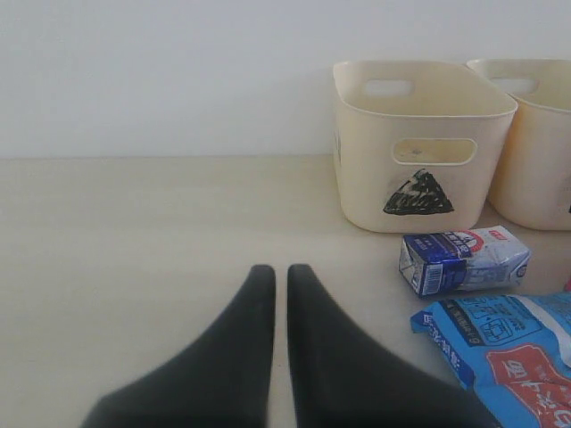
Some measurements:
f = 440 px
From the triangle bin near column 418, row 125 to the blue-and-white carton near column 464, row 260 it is 12.4 centimetres.
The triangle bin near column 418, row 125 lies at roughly 39.6 centimetres from the camera.
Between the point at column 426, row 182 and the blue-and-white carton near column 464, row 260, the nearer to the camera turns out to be the blue-and-white carton near column 464, row 260.
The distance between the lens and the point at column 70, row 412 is 27.2 centimetres.
